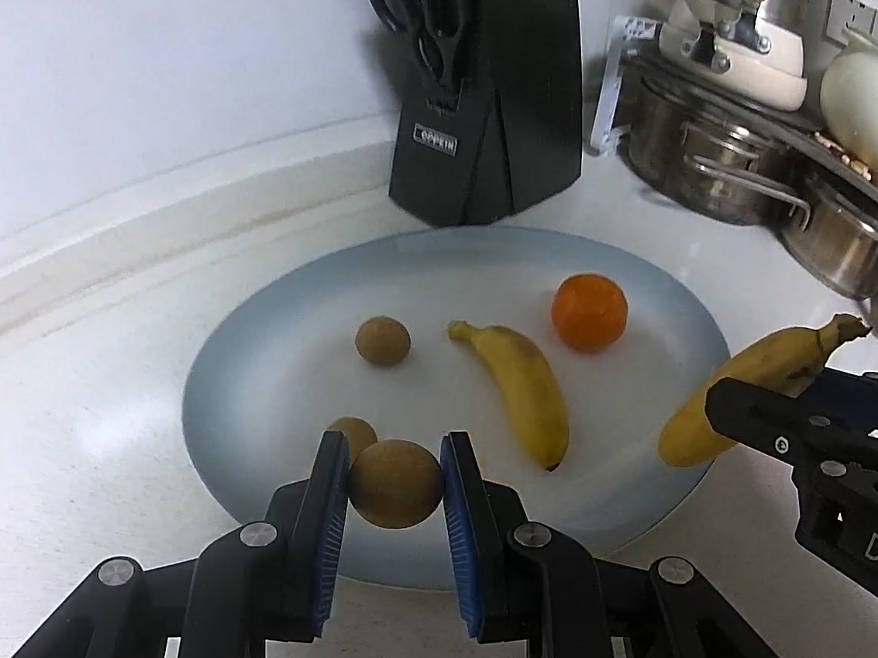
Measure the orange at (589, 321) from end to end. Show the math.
Real span ≈ 4.5 cm
Edges: (589, 273), (589, 353)
Span in pixels = 353 − 273 = 80 px
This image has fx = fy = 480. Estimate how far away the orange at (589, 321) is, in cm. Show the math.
Distance = focal length × real span / span in pixels = 480 × 4.5 / 80 = 27.0 cm
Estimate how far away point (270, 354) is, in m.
0.254
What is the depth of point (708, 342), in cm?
25.1
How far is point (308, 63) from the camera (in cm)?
31.5
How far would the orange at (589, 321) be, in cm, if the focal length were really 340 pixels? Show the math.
Distance = focal length × real span / span in pixels = 340 × 4.5 / 80 = 19.1 cm
